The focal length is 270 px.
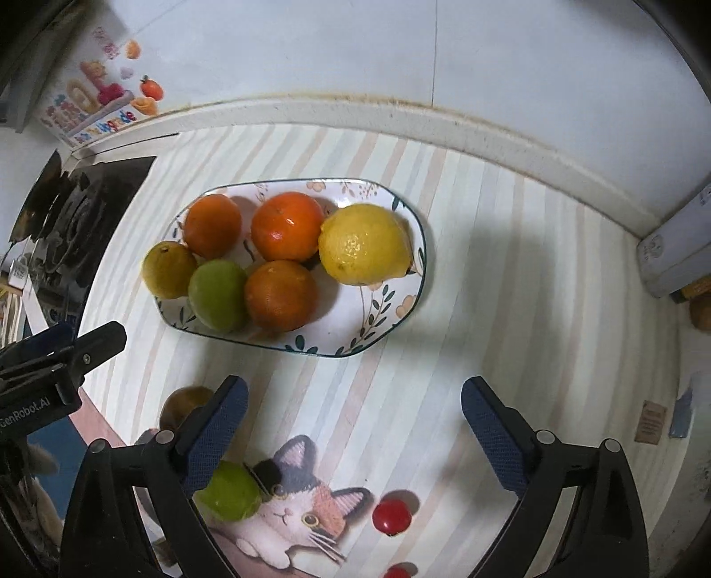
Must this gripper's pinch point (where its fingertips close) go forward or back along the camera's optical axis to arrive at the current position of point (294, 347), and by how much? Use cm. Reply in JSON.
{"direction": "forward", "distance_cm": 7.2}

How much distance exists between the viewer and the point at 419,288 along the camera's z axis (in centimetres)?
19.7

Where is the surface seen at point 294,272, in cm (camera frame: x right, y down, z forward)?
(-4.2, -2.1, 19.2)

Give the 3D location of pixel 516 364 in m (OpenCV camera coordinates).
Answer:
(0.138, 0.053, 0.201)

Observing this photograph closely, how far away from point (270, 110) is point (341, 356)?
32.2cm

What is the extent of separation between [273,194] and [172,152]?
288mm

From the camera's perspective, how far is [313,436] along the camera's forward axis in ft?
0.683

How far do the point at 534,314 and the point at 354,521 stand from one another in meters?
0.243

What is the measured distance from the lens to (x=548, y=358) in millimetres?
197

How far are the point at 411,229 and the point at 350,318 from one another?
3.44 inches

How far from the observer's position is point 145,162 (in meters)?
0.350

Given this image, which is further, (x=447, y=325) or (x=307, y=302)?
(x=447, y=325)

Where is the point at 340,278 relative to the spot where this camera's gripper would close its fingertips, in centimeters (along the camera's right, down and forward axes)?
(-1.0, -5.3, 6.6)

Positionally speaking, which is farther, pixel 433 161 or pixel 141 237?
pixel 141 237

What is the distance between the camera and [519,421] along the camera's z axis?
2.90 inches

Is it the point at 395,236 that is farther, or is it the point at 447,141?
the point at 447,141

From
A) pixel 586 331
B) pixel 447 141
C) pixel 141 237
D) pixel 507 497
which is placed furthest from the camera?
pixel 141 237

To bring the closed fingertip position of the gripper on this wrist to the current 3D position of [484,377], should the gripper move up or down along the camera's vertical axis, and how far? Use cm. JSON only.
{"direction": "down", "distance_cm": 2.5}

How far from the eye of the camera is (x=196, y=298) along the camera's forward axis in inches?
7.54

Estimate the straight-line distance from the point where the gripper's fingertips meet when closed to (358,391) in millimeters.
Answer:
91

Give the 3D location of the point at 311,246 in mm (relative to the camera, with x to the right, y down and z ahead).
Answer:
(-33, -44, 210)

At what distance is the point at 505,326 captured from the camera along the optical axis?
21.0 centimetres

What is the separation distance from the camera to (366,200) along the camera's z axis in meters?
0.236

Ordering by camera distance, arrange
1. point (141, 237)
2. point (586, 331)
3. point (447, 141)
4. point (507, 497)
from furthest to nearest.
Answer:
point (141, 237)
point (447, 141)
point (586, 331)
point (507, 497)

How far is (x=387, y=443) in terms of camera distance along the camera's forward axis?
20.0cm

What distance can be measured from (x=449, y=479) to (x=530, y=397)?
0.099 m

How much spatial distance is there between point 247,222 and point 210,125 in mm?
250
